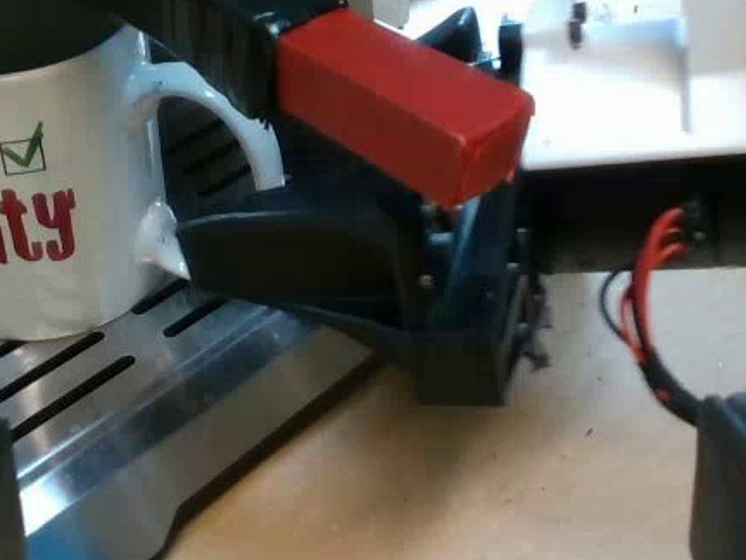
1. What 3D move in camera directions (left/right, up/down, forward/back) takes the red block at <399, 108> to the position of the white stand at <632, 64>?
right by 0.055 metres, then up by 0.017 metres, then forward by 0.057 metres
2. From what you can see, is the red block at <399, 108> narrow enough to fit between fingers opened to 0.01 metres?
no
